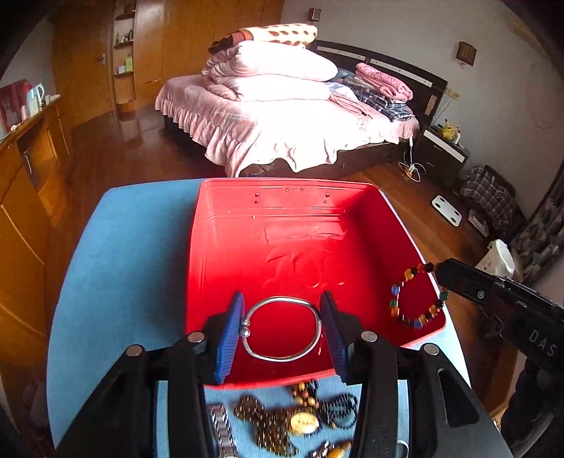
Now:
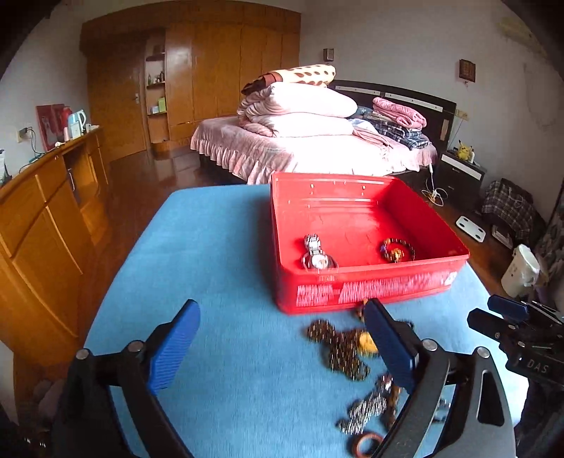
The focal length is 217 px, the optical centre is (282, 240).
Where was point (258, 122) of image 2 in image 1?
[223, 84]
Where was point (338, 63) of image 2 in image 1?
[324, 23]
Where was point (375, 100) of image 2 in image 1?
[359, 66]
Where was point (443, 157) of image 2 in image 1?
[426, 132]
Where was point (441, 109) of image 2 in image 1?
[430, 84]
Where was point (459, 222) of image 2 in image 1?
[435, 202]
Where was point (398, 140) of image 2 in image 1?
[379, 109]
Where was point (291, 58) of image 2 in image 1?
[273, 15]
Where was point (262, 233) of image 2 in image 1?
hidden
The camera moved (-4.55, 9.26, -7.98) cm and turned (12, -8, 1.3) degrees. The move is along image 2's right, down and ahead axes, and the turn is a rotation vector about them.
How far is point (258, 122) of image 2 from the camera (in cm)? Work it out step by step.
In image 1: (223, 84)
Lens distortion: too large to triangulate
Depth ≈ 111.3 cm
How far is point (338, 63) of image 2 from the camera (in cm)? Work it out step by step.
In image 1: (324, 23)
Lens distortion: too large to triangulate
Depth ≈ 230.2 cm
